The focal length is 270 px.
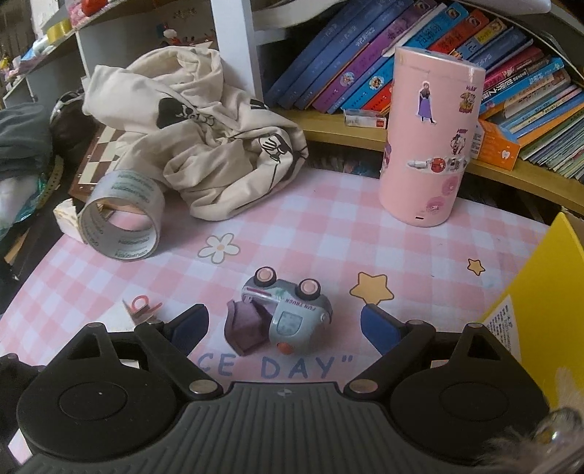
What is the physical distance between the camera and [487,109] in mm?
257

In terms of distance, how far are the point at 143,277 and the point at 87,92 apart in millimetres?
229

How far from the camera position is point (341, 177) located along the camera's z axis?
31.6 centimetres

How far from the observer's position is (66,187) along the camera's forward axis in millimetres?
315

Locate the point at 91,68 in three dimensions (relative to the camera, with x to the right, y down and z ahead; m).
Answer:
(-0.421, -0.387, 0.397)

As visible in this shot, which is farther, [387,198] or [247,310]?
[387,198]

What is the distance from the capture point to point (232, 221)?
27.8cm

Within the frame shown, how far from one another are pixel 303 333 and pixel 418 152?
171mm

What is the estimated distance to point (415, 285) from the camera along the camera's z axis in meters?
0.206

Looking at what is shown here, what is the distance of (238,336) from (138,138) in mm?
230

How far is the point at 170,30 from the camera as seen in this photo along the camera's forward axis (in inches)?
12.32

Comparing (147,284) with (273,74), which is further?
(273,74)

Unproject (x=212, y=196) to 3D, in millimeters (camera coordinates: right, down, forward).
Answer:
(-75, -50, 285)

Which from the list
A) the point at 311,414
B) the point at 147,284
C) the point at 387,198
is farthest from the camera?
the point at 387,198

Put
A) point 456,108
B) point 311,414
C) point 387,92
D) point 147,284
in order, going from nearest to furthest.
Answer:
point 311,414 → point 456,108 → point 147,284 → point 387,92

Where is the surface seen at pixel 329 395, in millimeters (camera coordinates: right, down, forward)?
(11, 34, 54)

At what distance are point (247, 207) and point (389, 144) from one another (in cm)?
15.9

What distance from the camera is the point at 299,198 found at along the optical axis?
0.294 metres

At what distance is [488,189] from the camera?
29.0cm

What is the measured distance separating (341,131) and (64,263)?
0.387 m

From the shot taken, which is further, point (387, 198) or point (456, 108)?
point (387, 198)

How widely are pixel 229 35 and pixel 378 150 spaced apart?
0.227 meters

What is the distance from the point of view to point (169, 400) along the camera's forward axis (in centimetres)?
4.9
